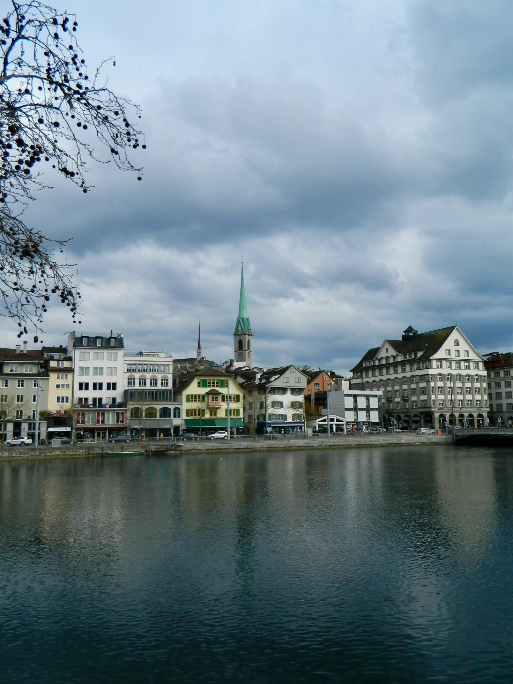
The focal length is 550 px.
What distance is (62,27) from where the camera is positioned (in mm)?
7319

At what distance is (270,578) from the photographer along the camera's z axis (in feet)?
60.7

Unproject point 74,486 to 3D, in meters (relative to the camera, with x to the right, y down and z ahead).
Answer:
(-13.41, 10.64, 40.50)

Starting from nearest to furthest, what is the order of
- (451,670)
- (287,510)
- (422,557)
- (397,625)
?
(451,670) → (397,625) → (422,557) → (287,510)

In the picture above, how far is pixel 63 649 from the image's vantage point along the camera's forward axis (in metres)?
13.6

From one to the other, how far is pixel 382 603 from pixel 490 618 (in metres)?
2.92

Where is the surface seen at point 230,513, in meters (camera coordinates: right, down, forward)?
(-1.39, 9.14, 29.39)

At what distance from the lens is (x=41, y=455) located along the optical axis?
63519 millimetres

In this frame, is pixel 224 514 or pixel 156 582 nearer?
pixel 156 582

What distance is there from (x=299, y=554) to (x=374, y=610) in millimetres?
5800

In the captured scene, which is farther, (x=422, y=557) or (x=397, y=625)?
(x=422, y=557)

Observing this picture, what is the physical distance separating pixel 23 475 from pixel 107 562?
3086cm

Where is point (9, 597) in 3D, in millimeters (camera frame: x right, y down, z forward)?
(-7647, 7882, 17000)

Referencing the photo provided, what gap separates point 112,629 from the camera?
48.1 ft

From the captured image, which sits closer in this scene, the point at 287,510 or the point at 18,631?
the point at 18,631

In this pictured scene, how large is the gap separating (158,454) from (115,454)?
5349 millimetres

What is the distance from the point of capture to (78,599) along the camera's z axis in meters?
16.8

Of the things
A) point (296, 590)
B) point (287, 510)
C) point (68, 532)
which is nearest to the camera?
point (296, 590)

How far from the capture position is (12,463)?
194ft

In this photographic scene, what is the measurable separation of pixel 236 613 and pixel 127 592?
388 centimetres

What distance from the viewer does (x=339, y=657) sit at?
13.1m

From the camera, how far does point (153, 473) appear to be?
162 feet

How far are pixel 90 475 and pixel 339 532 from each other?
29243 millimetres
